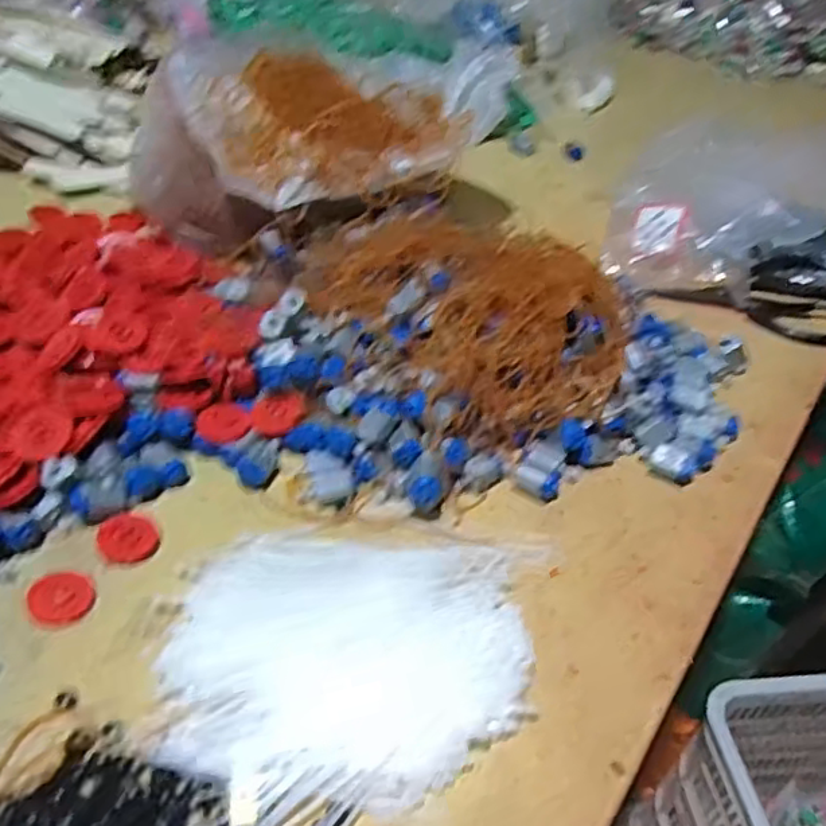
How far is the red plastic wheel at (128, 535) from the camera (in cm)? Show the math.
Edge pixels: (94, 538), (161, 538)
Physical size ≈ 3.7 cm
Size in pixels = 161 - 94 = 67 px
Focal length ≈ 770 px
Distance = focal length × physical size / size in pixels = 770 × 3.7 / 67 = 42.5 cm
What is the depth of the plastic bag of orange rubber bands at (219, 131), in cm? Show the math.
Edge pixels: (140, 105), (504, 119)
Physical size ≈ 30.8 cm
Size in pixels = √((504 - 140)² + (119 - 105)²) = 364 px
Distance = focal length × physical size / size in pixels = 770 × 30.8 / 364 = 65.2 cm
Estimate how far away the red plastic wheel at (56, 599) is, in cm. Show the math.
Edge pixels: (25, 598), (96, 598)
Physical size ≈ 3.6 cm
Size in pixels = 96 - 25 = 71 px
Distance = focal length × physical size / size in pixels = 770 × 3.6 / 71 = 39.0 cm
